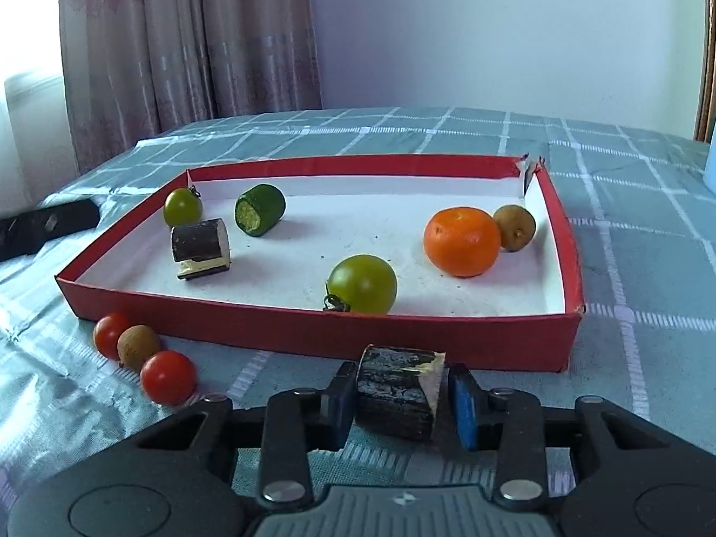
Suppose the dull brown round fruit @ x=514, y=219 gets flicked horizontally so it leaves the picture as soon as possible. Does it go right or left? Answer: right
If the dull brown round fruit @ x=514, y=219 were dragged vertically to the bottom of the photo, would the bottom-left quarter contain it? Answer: no
